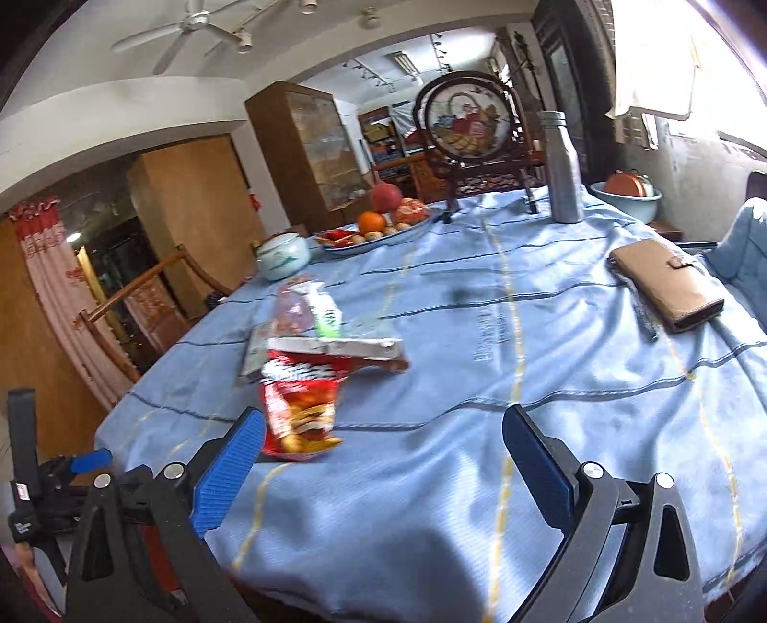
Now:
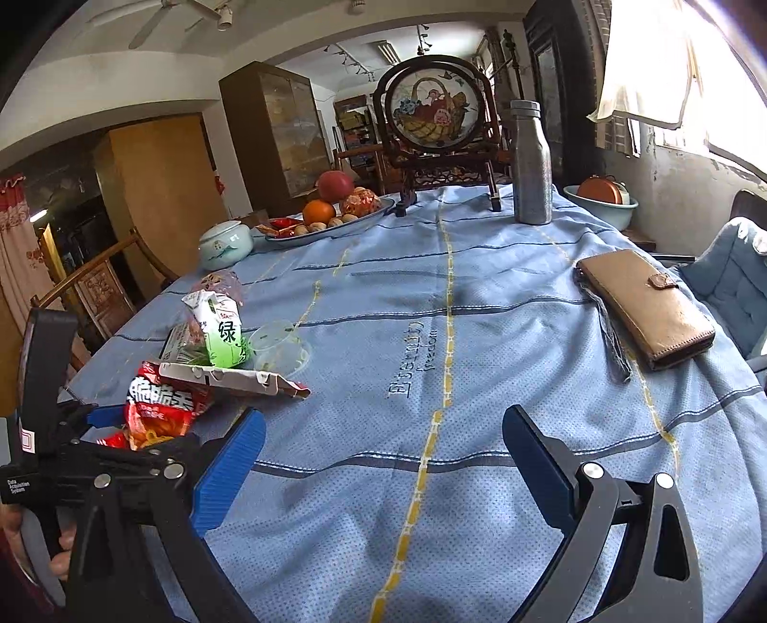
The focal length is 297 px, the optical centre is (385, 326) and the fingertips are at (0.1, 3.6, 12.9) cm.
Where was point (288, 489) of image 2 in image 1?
[405, 438]
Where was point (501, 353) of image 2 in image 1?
[557, 326]
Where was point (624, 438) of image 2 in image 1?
[657, 379]
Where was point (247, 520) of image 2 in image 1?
[377, 463]
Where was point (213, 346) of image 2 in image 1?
[323, 328]
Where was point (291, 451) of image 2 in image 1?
[400, 412]
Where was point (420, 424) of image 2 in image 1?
[505, 378]
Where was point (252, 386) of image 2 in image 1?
[375, 352]
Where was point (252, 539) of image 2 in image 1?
[382, 479]
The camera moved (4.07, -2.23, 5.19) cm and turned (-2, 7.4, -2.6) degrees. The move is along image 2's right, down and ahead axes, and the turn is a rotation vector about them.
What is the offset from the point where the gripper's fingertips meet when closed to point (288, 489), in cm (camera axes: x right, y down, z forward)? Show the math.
In image 1: (405, 438)
Lens distortion: too large to triangulate
Depth ≈ 14.5 cm
Right of the camera ≈ -5.5 cm
Down from the camera ≈ 9.3 cm
From the fingertips = (right, down, depth) - fingertips = (-5.5, 9.3, 14.5) - (0.1, 3.6, 12.9) = (-5.6, 5.7, 1.6) cm
Between the fingers? no
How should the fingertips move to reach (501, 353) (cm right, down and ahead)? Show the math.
In image 1: (557, 326)
Lens distortion: large, but it has little effect on this depth
With the camera's turn undone = (557, 326) rotated by (2, -7.4, 2.6) degrees = (509, 322)
Disparity in y = 322 - 353 = -31 px
Pixels from centre = 322 - 326 = -4 px
Depth = (focal length * move down - pixels from centre * move ahead) / disparity = (297 * (-2.23) - (-4) * 5.19) / (-31) = (-662.31 - (-20.76)) / (-31) = -641.55 / (-31) = 20.7 cm
Right of the camera ≈ 8.6 cm
Down from the camera ≈ 2.0 cm
From the fingertips = (right, down, depth) - fingertips = (8.6, 2.0, 20.7) - (0.1, 3.6, 12.9) = (8.5, -1.6, 7.8) cm
Between the fingers? no
